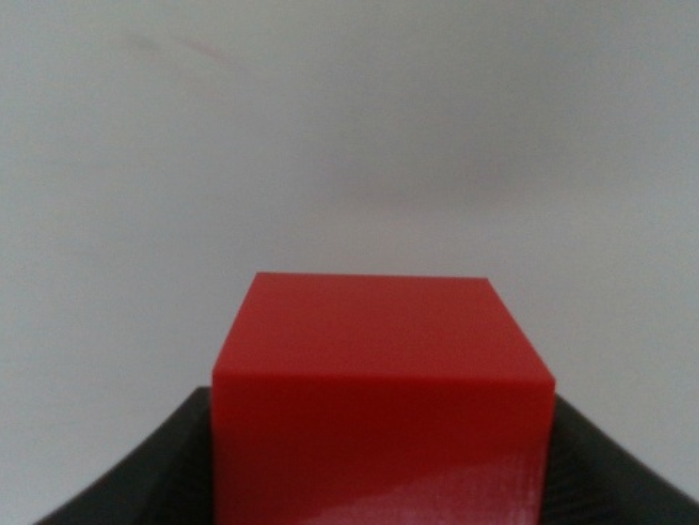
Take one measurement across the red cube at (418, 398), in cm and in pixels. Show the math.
True span ~ 5.1 cm
Edge pixels: (213, 398), (554, 398)
Span in pixels = 554 - 213 = 341 px
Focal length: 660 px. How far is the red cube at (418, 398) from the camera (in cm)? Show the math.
Distance from the camera = focal length * true span / span in pixels = 660 * 5.1 / 341 = 9.9 cm
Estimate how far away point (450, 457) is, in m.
0.100
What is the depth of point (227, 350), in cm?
10.4
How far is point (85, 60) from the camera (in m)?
0.186
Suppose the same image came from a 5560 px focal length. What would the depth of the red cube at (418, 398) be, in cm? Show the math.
Distance from the camera = focal length * true span / span in pixels = 5560 * 5.1 / 341 = 83.2 cm
